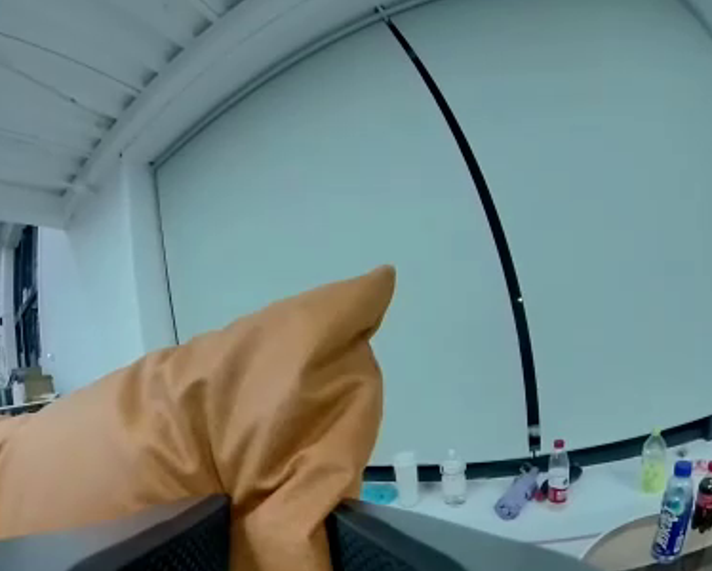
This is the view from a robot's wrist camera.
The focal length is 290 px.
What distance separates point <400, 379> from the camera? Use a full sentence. Relative to the camera, point <400, 379> sits at a depth of 3.6 feet.
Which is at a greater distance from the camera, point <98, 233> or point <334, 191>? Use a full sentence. Of point <98, 233> and point <334, 191>, the camera is farther from point <98, 233>.
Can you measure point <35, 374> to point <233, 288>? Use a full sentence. Measured point to point, point <35, 374> and point <233, 288> are 7.2 feet apart.
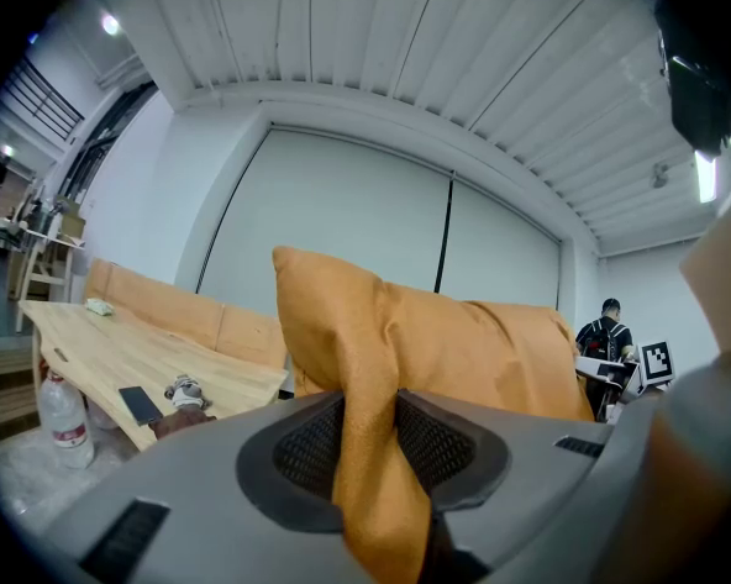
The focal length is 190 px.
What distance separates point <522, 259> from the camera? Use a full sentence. Relative to the camera, point <522, 259> sits at a depth of 5.1 feet.
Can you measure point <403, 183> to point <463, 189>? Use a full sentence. Measured point to point, point <403, 183> and point <463, 189> are 2.0 feet apart.
